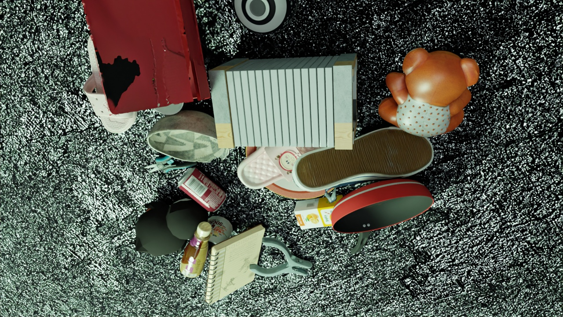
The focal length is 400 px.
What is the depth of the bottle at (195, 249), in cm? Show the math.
Endpoints: (206, 221), (188, 277)
Actual span ≈ 14.3 cm
Apparent span = √((206 − 188)² + (277 − 221)²) = 59 px
Depth = focal length × actual span ÷ apparent span = 400 × 14.3 ÷ 59 = 96.9 cm
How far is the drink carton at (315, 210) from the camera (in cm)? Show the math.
Endpoints: (296, 202), (342, 196)
Actual span ≈ 11.3 cm
Apparent span = √((342 − 296)² + (202 − 196)²) = 46 px
Depth = focal length × actual span ÷ apparent span = 400 × 11.3 ÷ 46 = 98.3 cm
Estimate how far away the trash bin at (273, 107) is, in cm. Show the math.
Endpoints: (211, 100), (356, 100)
Actual span ≈ 27.3 cm
Apparent span = 356 − 211 = 145 px
Depth = focal length × actual span ÷ apparent span = 400 × 27.3 ÷ 145 = 75.3 cm
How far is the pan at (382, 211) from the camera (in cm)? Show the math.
Endpoints: (336, 231), (418, 182)
Actual span ≈ 21.4 cm
Apparent span = √((418 − 336)² + (231 − 182)²) = 96 px
Depth = focal length × actual span ÷ apparent span = 400 × 21.4 ÷ 96 = 89.2 cm
